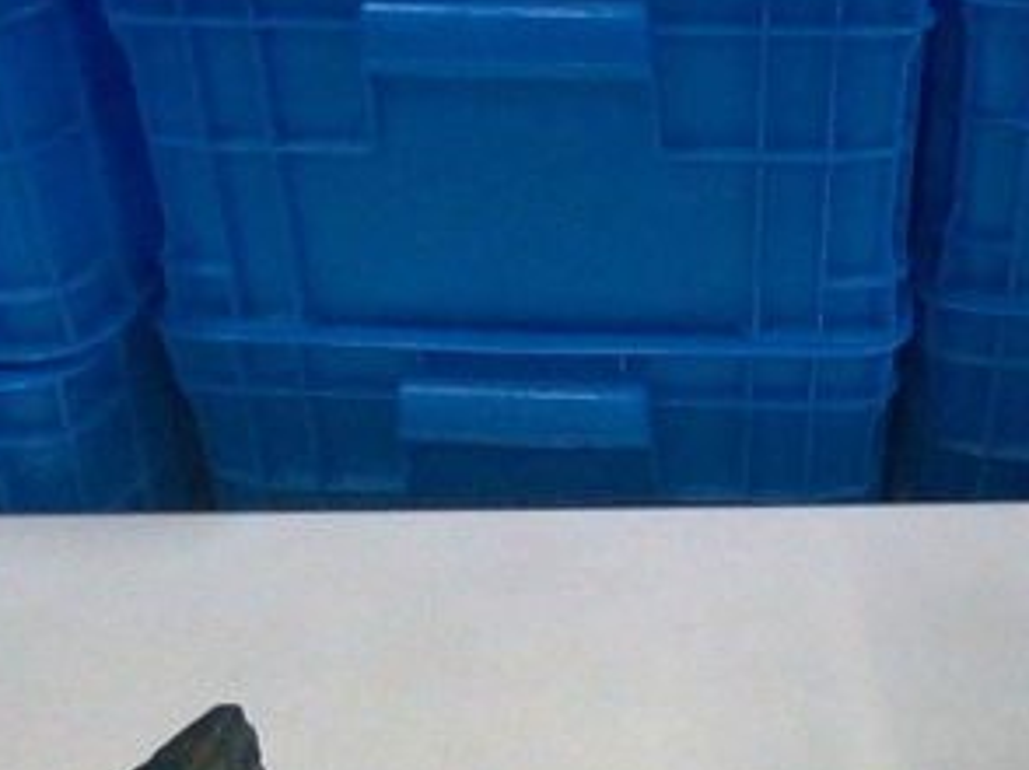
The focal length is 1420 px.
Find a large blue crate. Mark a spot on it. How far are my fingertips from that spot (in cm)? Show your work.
Where the fingertips would meet: pixel (852, 732), depth ≈ 10.0 cm
Large blue crate: pixel (411, 124), depth ≈ 53.4 cm
Forward = object depth - fingertip depth = 53.4 - 10.0 = 43.4 cm
Right of the fingertips ≈ -12.9 cm
Down from the fingertips ≈ -13.1 cm
Total distance = √(forward² + right² + down²) = √(43.4² + (-12.9)² + (-13.1)²) = 47.1 cm
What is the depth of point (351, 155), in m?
0.540
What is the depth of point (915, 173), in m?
0.626
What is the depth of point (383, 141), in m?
0.538
